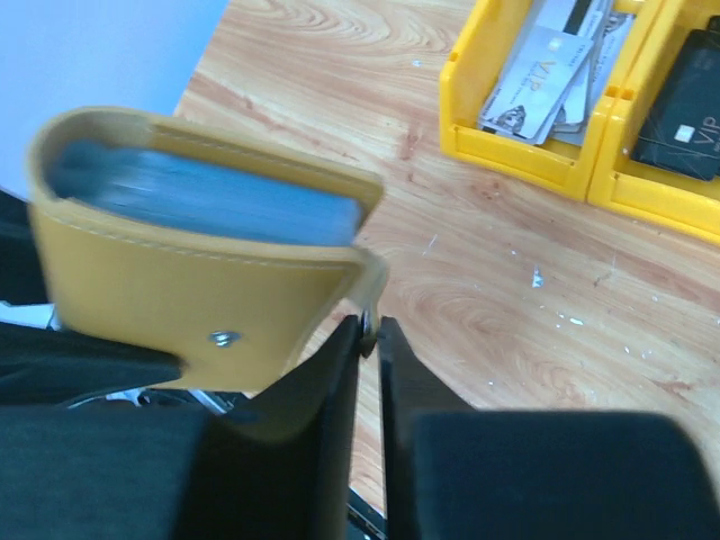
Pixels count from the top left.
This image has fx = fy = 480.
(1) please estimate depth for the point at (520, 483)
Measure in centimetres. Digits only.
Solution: 3.1
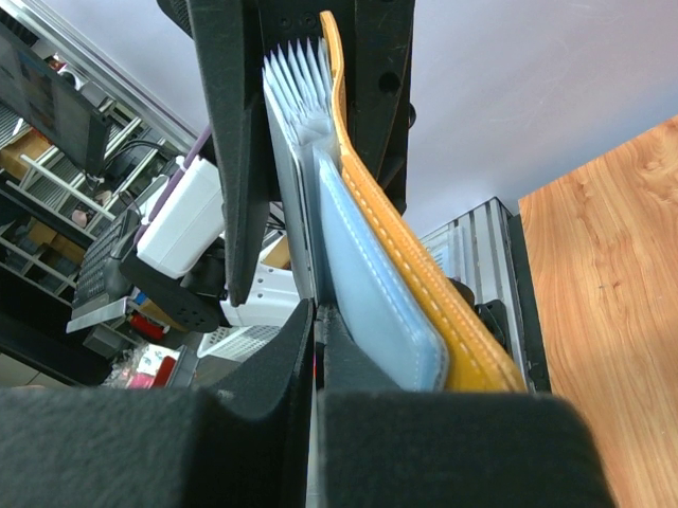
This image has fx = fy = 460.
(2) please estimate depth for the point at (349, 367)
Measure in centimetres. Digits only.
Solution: 8.9
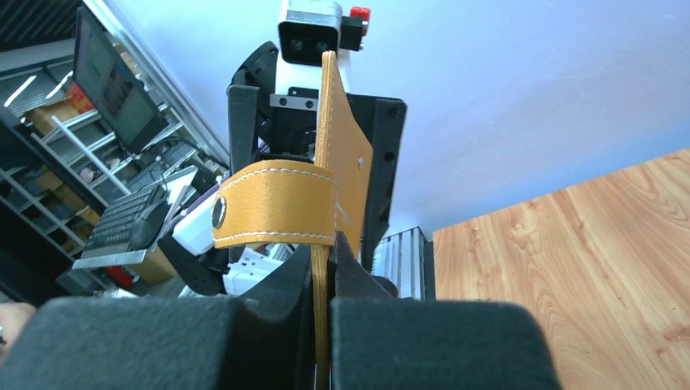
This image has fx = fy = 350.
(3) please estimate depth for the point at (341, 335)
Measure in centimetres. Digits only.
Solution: 3.2
